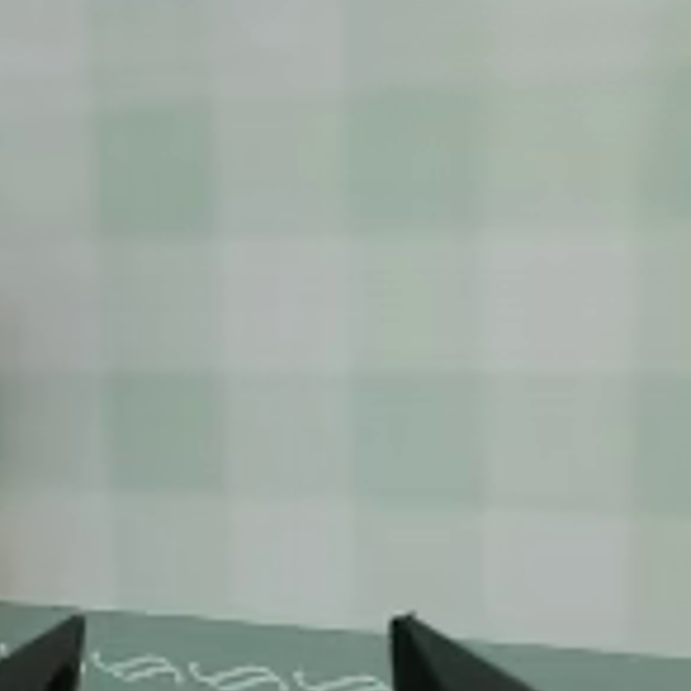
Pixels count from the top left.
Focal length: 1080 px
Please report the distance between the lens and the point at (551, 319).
31.3 centimeters

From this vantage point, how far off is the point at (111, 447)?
34.6 centimeters

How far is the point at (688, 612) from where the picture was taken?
31.3 centimeters

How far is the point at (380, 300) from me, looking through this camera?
32.3 centimeters

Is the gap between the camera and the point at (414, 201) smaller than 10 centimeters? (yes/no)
no

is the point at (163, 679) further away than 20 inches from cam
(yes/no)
no

